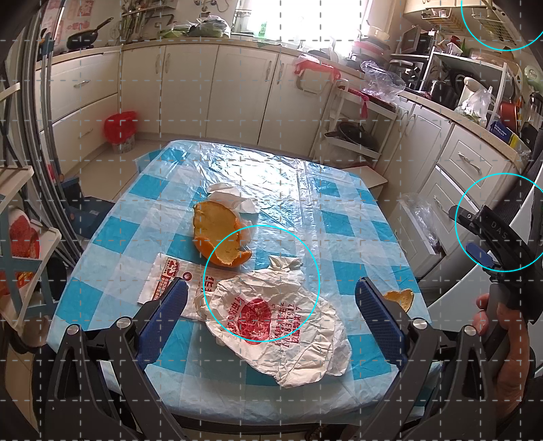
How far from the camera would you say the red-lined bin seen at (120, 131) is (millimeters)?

1004 millimeters

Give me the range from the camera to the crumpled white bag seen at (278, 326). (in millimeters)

191 millimeters

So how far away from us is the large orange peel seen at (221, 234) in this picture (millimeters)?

256 millimeters

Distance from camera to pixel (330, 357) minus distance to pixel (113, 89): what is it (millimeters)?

-764 millimeters

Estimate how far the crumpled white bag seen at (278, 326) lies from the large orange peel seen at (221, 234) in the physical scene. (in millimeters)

130 millimeters

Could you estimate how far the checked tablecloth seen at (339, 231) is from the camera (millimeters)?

335 millimeters

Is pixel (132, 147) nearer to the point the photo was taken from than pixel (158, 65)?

No

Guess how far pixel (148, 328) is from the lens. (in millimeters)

65 millimeters

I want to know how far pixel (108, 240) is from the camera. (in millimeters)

214 millimeters

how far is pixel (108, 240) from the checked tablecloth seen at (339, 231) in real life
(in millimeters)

350 millimeters

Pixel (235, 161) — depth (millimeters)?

430 millimeters

